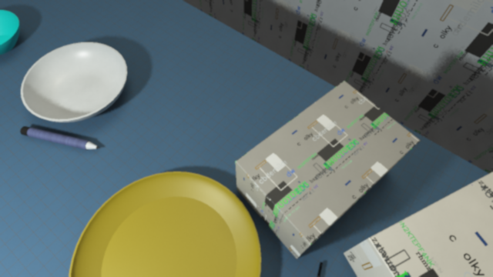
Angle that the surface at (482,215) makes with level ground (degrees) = 0
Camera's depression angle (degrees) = 60
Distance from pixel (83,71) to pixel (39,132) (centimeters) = 14
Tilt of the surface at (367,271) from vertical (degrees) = 0
